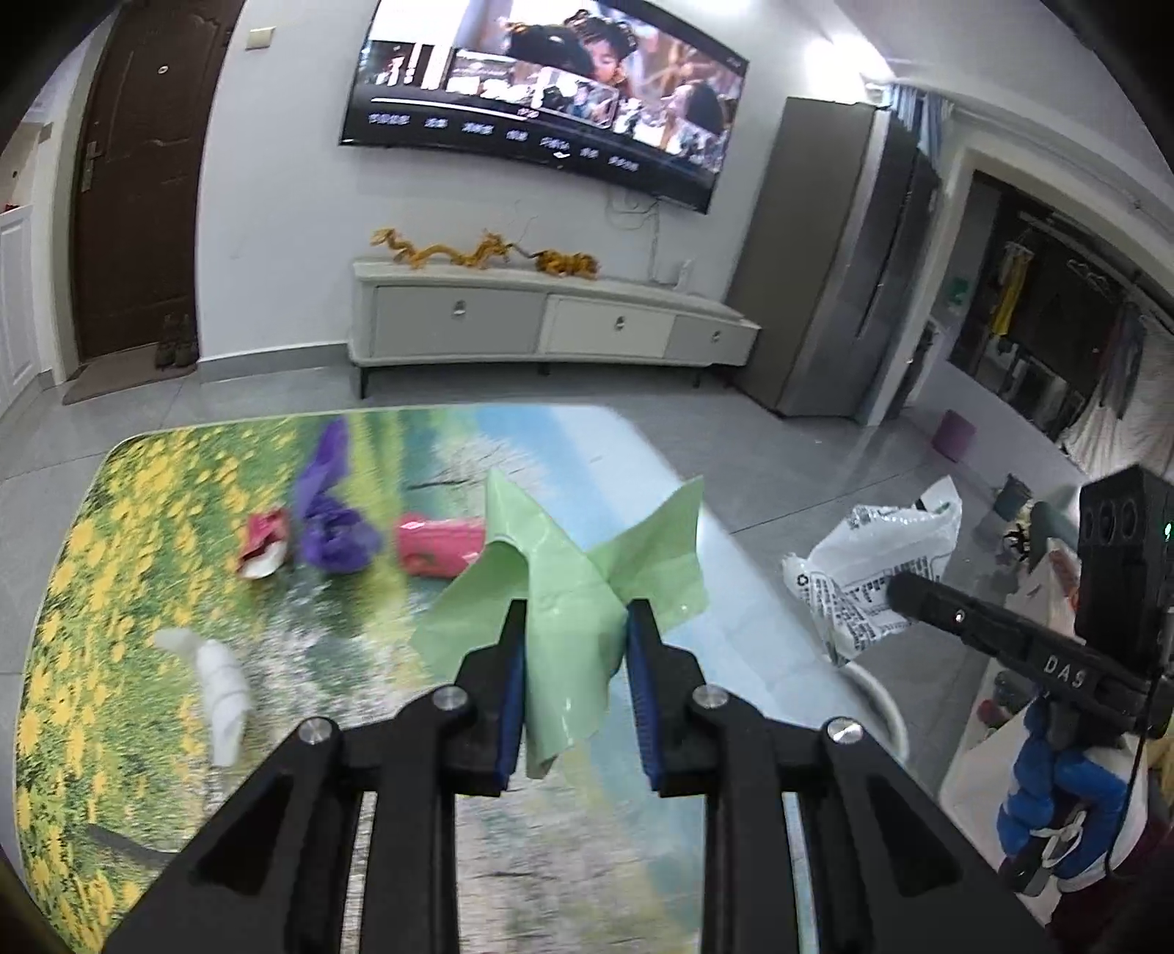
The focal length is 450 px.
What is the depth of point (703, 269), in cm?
200.8
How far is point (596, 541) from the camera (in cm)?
34.3
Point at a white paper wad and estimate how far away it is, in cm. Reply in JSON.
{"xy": [219, 686], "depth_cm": 15.0}
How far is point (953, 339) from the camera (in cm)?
277.2
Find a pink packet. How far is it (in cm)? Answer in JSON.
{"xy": [439, 545], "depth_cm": 26.4}
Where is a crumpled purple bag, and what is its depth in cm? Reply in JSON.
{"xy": [330, 521], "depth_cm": 23.9}
